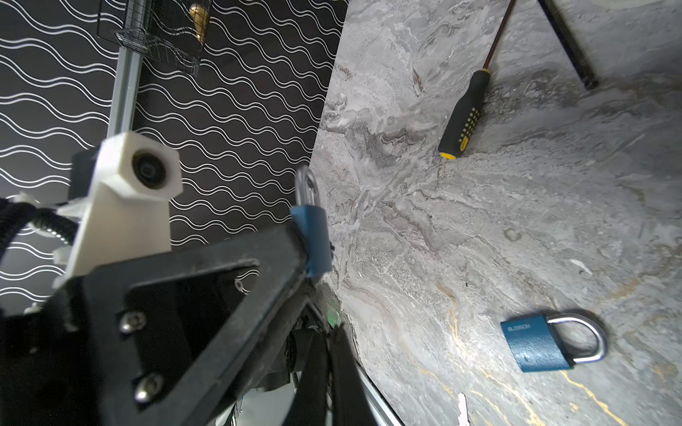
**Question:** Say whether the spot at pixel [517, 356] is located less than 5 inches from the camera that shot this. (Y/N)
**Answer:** N

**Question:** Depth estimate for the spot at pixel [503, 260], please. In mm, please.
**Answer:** Approximately 233 millimeters.

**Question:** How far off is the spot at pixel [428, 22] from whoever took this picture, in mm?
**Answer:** I'd say 356 millimeters.

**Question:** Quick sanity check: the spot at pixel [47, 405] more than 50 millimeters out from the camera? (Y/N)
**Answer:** Y

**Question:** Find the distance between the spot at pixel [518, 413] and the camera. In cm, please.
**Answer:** 20.7 centimeters, roughly.

